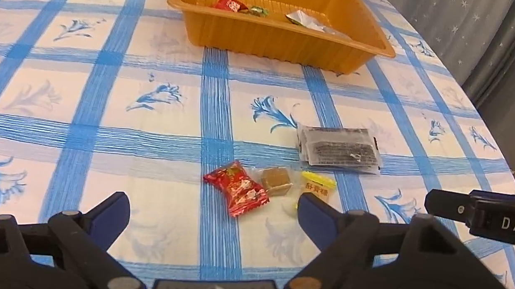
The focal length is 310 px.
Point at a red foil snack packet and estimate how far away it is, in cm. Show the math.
Pixel: (243, 193)
Edge pixels: (221, 167), (252, 209)
Span in pixels = √((252 − 221)² + (209 − 167)²) = 52 px
Real span ≈ 3.9 cm
Depth = focal length × real span / span in pixels = 310 × 3.9 / 52 = 23.2 cm
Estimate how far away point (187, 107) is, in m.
0.287
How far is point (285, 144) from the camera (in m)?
0.277
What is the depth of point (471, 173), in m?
0.292
